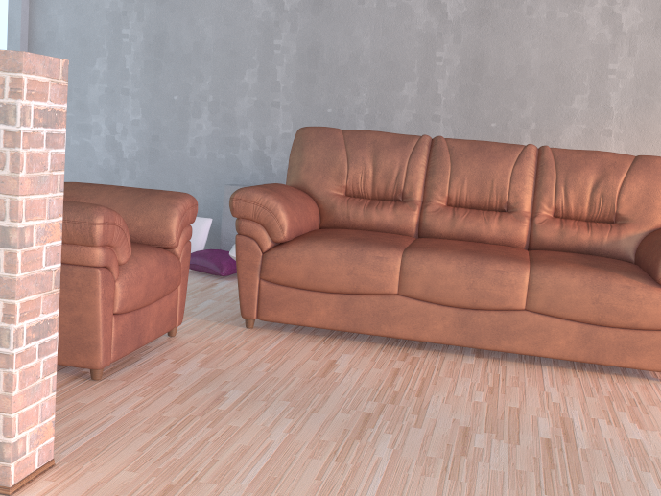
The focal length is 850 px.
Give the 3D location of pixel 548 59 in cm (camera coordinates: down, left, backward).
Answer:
(-116, -133, -518)

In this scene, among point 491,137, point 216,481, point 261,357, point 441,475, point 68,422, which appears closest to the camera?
point 216,481

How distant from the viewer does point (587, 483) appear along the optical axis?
2.44 m

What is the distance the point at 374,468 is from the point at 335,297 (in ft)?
4.84

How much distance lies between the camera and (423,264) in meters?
3.73

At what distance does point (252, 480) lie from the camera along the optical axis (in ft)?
7.48

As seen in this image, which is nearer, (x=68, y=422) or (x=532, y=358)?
(x=68, y=422)

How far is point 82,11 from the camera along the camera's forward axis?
578cm

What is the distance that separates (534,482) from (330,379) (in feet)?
3.43

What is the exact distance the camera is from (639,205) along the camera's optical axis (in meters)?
4.18

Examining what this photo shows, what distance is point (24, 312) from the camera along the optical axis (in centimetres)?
206

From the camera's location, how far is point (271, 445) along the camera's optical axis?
99.9 inches

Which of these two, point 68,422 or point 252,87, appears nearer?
point 68,422

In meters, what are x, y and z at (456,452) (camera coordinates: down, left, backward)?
(0.63, -0.39, -2.60)

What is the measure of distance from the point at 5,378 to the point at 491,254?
2314 mm

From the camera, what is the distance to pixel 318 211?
175 inches

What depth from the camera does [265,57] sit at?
18.2 feet

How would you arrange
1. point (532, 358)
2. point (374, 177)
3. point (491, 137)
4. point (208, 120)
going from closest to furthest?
point (532, 358) → point (374, 177) → point (491, 137) → point (208, 120)

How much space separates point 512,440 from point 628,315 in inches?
43.5

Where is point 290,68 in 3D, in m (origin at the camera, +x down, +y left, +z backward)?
(-1.16, 0.26, -5.53)

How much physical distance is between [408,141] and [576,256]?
1091 millimetres

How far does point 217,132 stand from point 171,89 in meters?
0.43

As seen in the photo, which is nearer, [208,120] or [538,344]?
[538,344]
